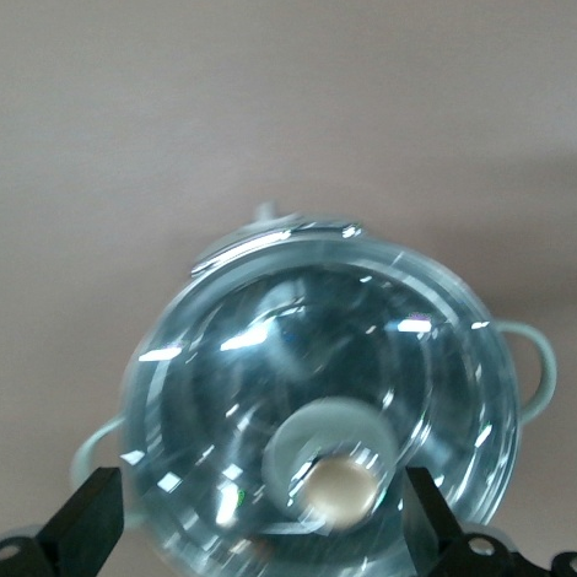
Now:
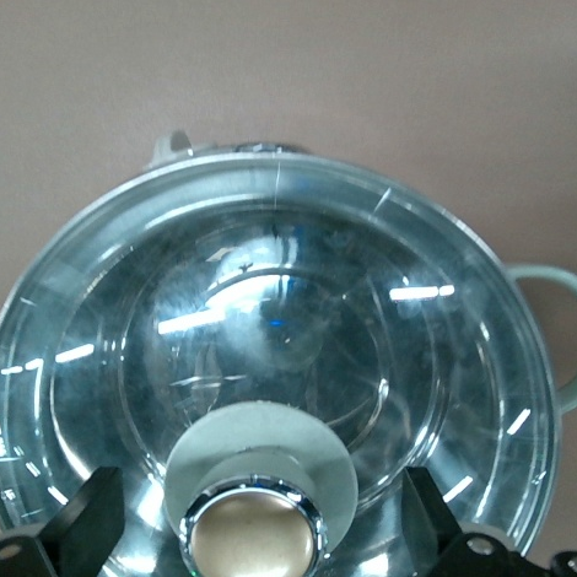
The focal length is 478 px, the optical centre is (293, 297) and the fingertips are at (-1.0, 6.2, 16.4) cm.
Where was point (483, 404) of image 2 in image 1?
[465, 411]
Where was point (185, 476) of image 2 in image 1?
[285, 448]
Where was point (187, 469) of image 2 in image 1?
[288, 443]
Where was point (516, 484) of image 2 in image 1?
[487, 468]
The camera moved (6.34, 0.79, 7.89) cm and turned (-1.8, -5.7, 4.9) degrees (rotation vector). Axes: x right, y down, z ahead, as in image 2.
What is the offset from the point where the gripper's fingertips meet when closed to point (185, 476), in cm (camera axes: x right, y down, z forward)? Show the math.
Same point in image 1: (285, 448)
Lens distortion: small
Without the rotation = (285, 448) rotated by (1.8, 5.7, -4.9) degrees = (345, 430)
Shift in x = 345 - 185 = 160 px
Pixels from centre = 345 - 293 = 52 px
Depth = (focal length * move right - pixels from centre * move ahead) / shift = (478 * 6.34 - 52 * 7.89) / 160 = (3030.52 - 410.28) / 160 = 2620.24 / 160 = 16.4 cm
Right of the camera = (x - centre x) * depth / focal length = (185 - 293) * 16.4 / 478 = -3.7 cm
Down from the camera = (y - centre y) * depth / focal length = (476 - 297) * 16.4 / 478 = 6.1 cm
From the fingertips = (right, down, depth) - fingertips = (-3.7, 6.1, 16.4) - (-1.0, 6.2, 16.4) = (-2.7, -0.1, 0.0) cm
If I closed now, would that point be between the fingertips? maybe
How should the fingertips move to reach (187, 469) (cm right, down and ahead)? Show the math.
Same point in image 1: (288, 443)
Lens distortion: small
Without the rotation = (288, 443) rotated by (1.8, 5.7, -4.9) degrees = (347, 425)
Shift in x = 347 - 187 = 160 px
Pixels from centre = 347 - 293 = 54 px
Depth = (focal length * move right - pixels from centre * move ahead) / shift = (478 * 6.34 - 54 * 7.89) / 160 = (3030.52 - 426.06) / 160 = 2604.46 / 160 = 16.3 cm
Right of the camera = (x - centre x) * depth / focal length = (187 - 293) * 16.3 / 478 = -3.6 cm
Down from the camera = (y - centre y) * depth / focal length = (469 - 297) * 16.3 / 478 = 5.9 cm
From the fingertips = (right, down, depth) - fingertips = (-3.6, 5.9, 16.3) - (-1.0, 6.2, 16.4) = (-2.6, -0.3, -0.1) cm
If I closed now, would that point be between the fingertips? maybe
